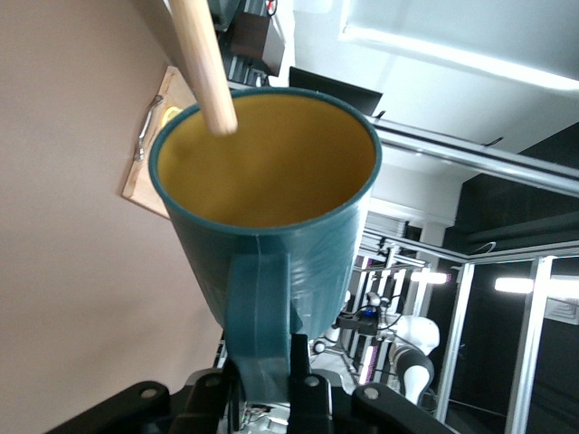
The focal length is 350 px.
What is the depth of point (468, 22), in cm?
237.2
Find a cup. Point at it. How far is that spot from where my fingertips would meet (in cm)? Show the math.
Where the fingertips would meet: pixel (270, 353), depth ~ 16.4 cm
Cup: pixel (266, 201), depth ~ 17.2 cm
Forward = object depth - fingertip depth = 17.2 - 16.4 = 0.8 cm
Right of the fingertips ~ -0.2 cm
Down from the fingertips ~ -7.2 cm
Distance = sqrt(forward**2 + right**2 + down**2) = sqrt(0.8**2 + (-0.2)**2 + (-7.2)**2) = 7.2 cm
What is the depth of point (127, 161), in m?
0.544
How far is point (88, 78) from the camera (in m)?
0.414
